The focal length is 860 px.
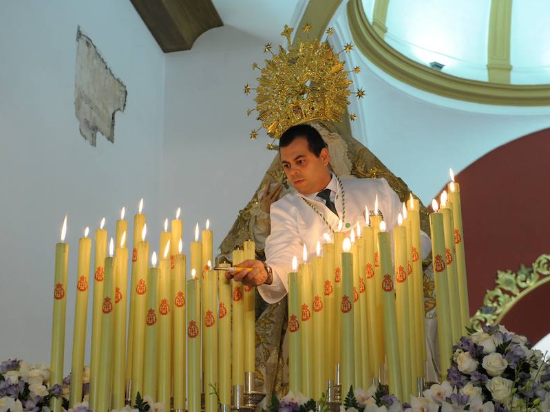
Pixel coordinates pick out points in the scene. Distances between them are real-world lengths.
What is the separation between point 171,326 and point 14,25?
2.11m

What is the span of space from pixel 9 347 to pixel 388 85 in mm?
4795

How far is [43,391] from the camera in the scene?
2.42 metres

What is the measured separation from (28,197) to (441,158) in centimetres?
474

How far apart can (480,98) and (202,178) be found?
337cm

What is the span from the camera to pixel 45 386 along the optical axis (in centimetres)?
246

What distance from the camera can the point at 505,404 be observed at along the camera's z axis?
219cm

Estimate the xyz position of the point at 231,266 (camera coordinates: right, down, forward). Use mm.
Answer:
(-132, 184, 2618)

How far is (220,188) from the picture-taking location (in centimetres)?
564

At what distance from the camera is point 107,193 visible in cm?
497

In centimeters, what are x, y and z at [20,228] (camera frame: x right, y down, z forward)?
(-116, 10, 392)

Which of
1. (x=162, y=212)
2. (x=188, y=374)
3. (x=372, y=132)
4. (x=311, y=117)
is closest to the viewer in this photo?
(x=188, y=374)

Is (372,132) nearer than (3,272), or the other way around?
(3,272)

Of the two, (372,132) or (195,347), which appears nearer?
(195,347)

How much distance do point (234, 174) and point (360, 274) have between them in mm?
3214

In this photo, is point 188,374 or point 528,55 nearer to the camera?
point 188,374

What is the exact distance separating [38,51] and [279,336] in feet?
6.54

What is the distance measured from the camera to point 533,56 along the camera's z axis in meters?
8.34

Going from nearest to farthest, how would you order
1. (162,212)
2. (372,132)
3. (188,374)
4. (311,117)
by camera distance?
(188,374)
(311,117)
(162,212)
(372,132)

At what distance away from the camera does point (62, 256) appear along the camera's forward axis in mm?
2499

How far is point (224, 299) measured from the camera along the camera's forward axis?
8.50ft

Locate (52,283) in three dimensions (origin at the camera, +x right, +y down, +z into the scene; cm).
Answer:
(-108, 37, 417)

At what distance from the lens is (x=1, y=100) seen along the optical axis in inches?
152
